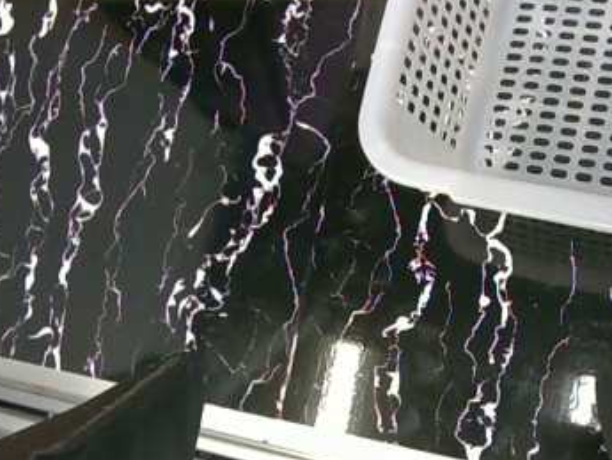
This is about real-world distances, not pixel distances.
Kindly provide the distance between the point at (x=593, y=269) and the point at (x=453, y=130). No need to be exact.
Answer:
Around 0.13m.
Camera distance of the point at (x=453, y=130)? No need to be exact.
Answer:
Around 0.45m.
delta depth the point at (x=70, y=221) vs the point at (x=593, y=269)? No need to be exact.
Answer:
Around 0.18m.
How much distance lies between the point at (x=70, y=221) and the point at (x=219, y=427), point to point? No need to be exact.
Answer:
Around 0.22m.
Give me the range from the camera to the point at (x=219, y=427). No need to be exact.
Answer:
Around 0.50m.
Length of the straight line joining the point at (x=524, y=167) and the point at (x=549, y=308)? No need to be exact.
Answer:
Around 0.09m.
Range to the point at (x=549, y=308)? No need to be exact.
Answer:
Around 0.42m.
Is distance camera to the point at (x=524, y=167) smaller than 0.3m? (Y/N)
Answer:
N.
